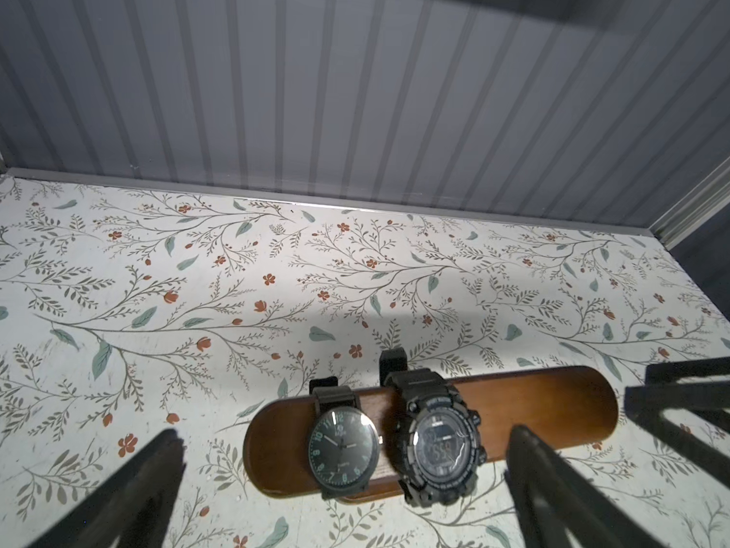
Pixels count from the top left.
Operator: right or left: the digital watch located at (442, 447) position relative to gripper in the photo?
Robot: Right.
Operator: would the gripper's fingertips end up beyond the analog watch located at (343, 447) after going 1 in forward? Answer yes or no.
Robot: No.
